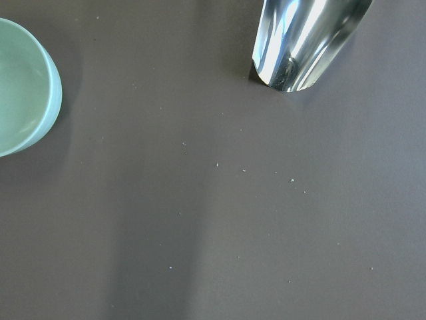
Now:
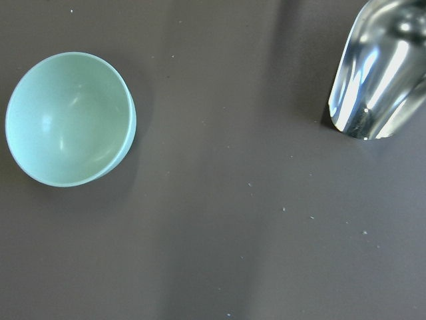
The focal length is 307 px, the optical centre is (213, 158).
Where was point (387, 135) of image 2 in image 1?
[310, 85]
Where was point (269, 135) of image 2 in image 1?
[200, 94]
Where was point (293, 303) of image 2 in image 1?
[231, 251]
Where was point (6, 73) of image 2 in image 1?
out of view
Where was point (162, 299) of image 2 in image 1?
[106, 260]
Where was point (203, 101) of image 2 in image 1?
[132, 63]
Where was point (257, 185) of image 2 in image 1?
[190, 143]
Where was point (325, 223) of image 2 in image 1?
[256, 174]
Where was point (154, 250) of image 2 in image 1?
[95, 214]
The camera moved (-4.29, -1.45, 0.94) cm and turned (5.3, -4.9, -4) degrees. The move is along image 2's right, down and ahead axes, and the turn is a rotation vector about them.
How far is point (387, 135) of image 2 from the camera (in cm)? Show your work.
Match in image 1: (310, 85)
Lens distortion: small
Without the rotation = (310, 85) rotated by (-5.3, 4.9, 4) degrees = (342, 121)
Shift in x = 342 - 387 = -45 px
Pixels from centre = 342 - 213 = 129 px
Depth = (focal length · move right - pixels from centre · move ahead) / shift = (307 · (-4.29) - 129 · 0.94) / (-45) = (-1317.03 - 121.26) / (-45) = -1438.29 / (-45) = 32.0 cm
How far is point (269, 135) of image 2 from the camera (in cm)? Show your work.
Match in image 1: (200, 94)
Lens distortion: small
Without the rotation = (200, 94) rotated by (-5.3, 4.9, 4) degrees = (230, 123)
Shift in x = 230 - 269 = -39 px
Pixels from centre = 230 - 213 = 17 px
Depth = (focal length · move right - pixels from centre · move ahead) / shift = (307 · (-4.29) - 17 · 0.94) / (-39) = (-1317.03 - 15.98) / (-39) = -1333.01 / (-39) = 34.2 cm
